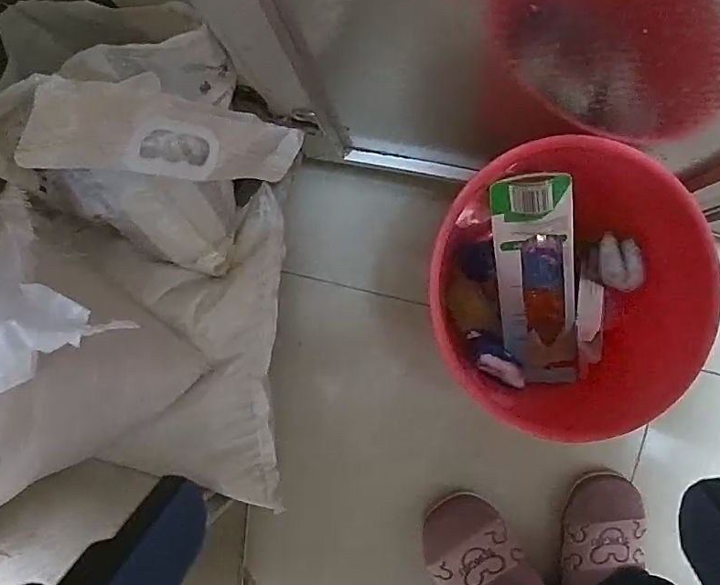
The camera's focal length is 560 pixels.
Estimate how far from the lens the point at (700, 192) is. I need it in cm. 43.0
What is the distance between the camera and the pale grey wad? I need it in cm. 45.0
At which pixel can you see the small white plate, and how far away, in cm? Not in frame.
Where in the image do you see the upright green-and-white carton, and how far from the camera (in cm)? (531, 251), 43.8 centimetres
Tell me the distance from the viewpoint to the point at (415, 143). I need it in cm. 53.6
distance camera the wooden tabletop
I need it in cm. Not in frame.
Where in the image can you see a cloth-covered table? Not visible.
